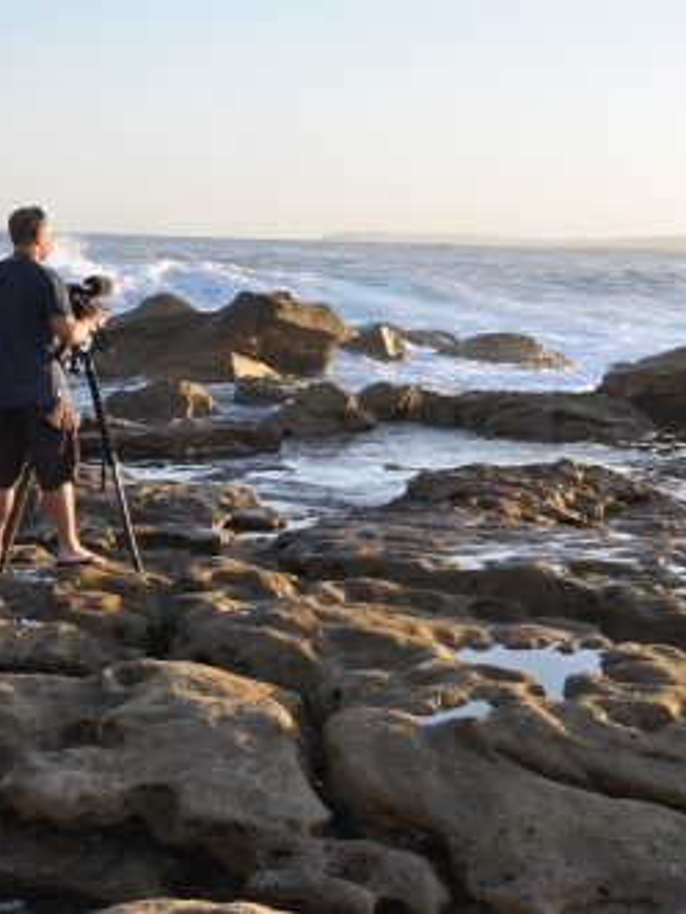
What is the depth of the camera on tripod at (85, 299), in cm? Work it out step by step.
Edge pixels: (96, 274), (101, 352)
Actual span ≈ 35.4 cm
Span in the image = sqrt((101 - 96)^2 + (352 - 274)^2) = 78 px
Focal length ≈ 1420 px
Depth = focal length * actual span / span in the image = 1420 * 35.4 / 78 = 644.5 cm
